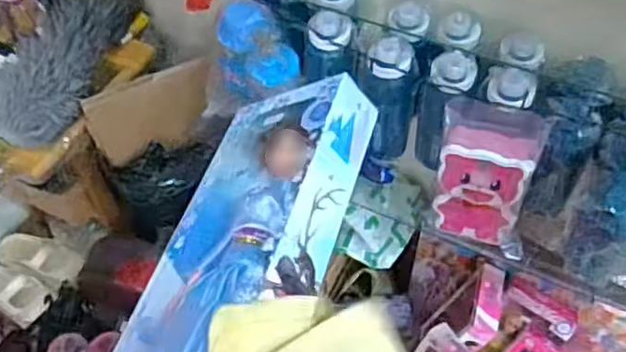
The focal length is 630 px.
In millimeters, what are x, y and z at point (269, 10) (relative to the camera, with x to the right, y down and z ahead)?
(-65, -248, 947)

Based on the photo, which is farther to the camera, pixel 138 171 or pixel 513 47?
pixel 138 171

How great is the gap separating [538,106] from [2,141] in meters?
0.880

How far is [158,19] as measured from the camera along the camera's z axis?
54.97 inches

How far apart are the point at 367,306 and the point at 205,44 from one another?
1067 millimetres

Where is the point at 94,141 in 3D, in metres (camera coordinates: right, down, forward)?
(-0.406, -0.065, 1.207)

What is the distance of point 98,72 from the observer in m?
1.224

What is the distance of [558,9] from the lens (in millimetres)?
871

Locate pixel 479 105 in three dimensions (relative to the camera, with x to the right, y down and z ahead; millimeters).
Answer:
(224, -96, 834)

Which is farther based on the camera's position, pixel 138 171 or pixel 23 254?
pixel 23 254

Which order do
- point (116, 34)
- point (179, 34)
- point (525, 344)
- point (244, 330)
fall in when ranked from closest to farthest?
point (244, 330) → point (525, 344) → point (116, 34) → point (179, 34)

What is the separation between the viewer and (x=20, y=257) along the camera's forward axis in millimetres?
1651

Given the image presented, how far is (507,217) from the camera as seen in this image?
878mm

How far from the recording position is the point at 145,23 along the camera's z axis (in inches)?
51.61

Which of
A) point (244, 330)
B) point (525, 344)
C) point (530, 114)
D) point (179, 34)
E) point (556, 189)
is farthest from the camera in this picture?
point (179, 34)

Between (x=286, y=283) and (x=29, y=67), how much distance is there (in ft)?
3.080

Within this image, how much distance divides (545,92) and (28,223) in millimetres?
1340

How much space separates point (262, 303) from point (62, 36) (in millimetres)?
959

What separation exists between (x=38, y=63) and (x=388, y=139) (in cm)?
63.9

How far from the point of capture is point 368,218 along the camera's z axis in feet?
3.909

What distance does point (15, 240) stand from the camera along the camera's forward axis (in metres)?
1.666

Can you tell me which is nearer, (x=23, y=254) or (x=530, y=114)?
(x=530, y=114)

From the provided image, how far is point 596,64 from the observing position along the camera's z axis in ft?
2.810
